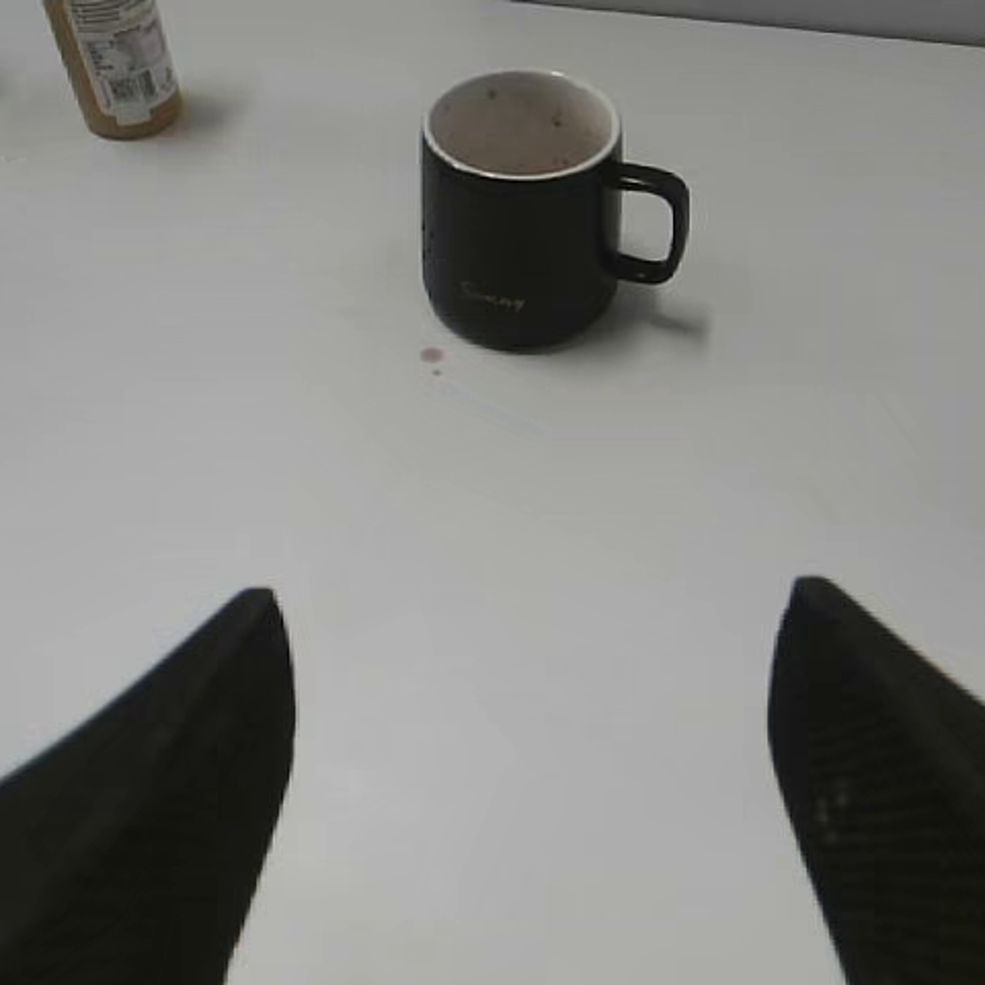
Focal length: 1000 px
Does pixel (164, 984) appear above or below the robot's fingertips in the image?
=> below
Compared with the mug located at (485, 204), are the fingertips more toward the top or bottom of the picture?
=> bottom
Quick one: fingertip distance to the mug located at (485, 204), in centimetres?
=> 29.3 cm
